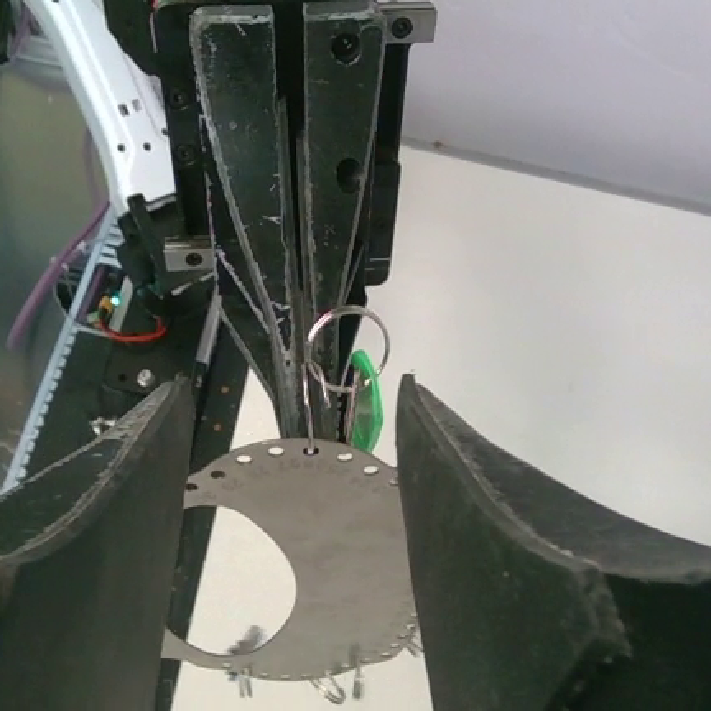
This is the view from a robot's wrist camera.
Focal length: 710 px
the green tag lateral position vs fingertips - Right: 2 centimeters.
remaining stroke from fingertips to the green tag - 2 centimeters.
